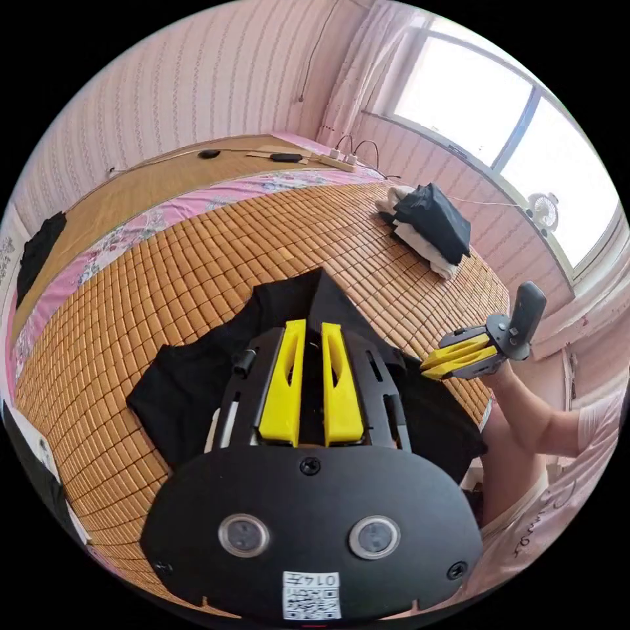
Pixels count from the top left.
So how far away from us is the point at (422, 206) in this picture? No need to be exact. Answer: 37cm.
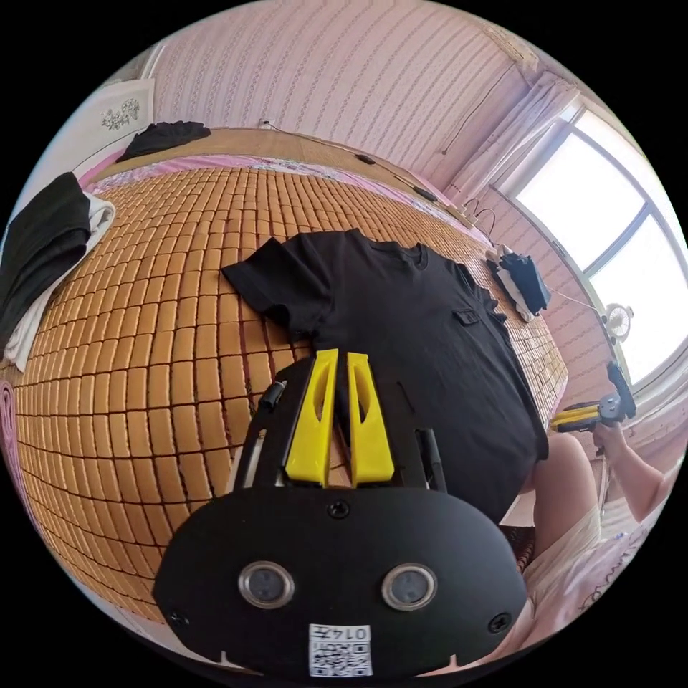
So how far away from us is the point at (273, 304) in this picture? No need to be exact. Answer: 20cm.
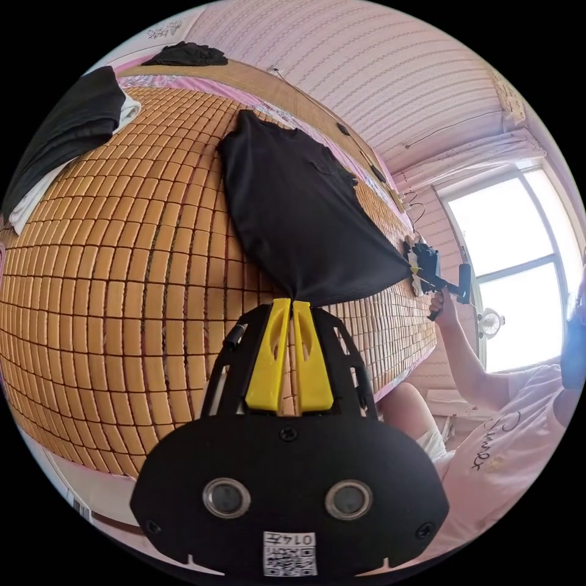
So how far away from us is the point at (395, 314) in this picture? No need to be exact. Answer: 50cm.
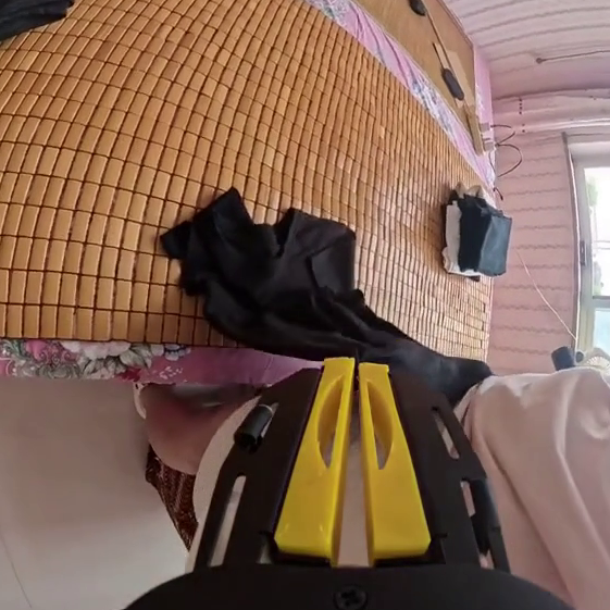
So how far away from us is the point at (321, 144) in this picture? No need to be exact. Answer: 57cm.
